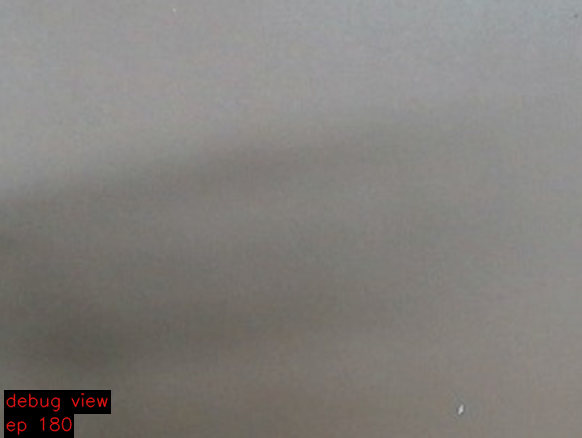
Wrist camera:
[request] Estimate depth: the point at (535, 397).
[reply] 23.5 inches
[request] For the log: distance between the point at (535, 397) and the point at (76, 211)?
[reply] 14.2 inches
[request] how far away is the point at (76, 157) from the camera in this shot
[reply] 24.0 inches
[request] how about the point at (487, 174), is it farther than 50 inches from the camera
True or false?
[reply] false
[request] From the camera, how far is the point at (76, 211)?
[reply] 24.3 inches
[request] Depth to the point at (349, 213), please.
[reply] 23.1 inches
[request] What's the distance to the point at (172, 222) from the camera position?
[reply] 24.0 inches
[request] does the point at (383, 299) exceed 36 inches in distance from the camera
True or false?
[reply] false
